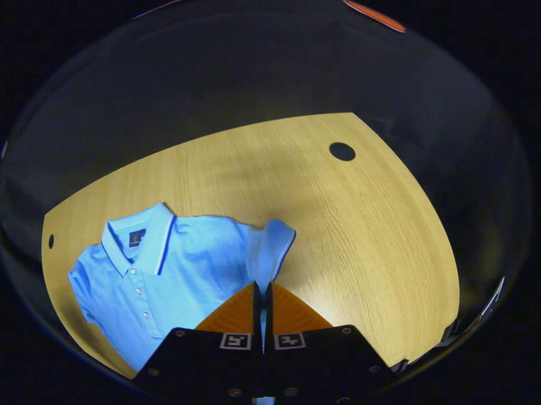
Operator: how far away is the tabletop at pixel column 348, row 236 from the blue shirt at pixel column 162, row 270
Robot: 26.5cm
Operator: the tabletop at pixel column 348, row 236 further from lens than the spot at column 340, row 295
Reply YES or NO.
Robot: YES
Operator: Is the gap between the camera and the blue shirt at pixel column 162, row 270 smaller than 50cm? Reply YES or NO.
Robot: YES
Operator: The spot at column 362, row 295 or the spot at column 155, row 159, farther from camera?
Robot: the spot at column 155, row 159
